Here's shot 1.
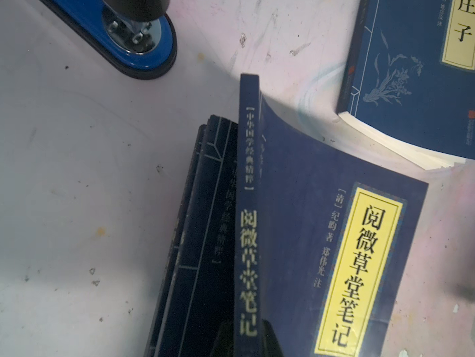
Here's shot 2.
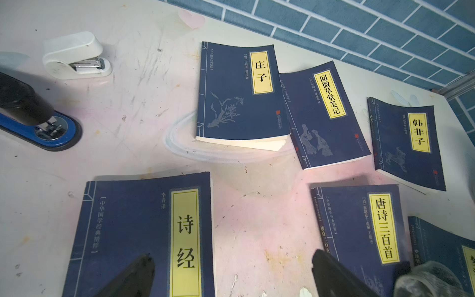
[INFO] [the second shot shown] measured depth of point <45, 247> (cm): 14.6
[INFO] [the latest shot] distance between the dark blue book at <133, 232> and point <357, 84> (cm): 51.9
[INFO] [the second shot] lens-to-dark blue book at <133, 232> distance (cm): 15.6
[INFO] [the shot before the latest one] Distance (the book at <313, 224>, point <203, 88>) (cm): 10.4
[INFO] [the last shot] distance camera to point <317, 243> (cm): 22.5
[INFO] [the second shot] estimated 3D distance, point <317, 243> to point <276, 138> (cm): 14.5
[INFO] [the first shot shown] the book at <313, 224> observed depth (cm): 11.6
